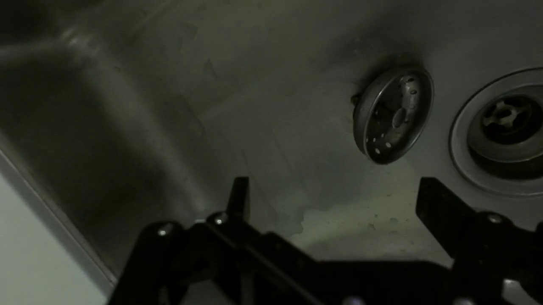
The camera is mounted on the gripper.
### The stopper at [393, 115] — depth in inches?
9.8 inches

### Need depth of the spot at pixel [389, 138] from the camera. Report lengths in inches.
10.1 inches

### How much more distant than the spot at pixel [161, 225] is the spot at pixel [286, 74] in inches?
7.3 inches

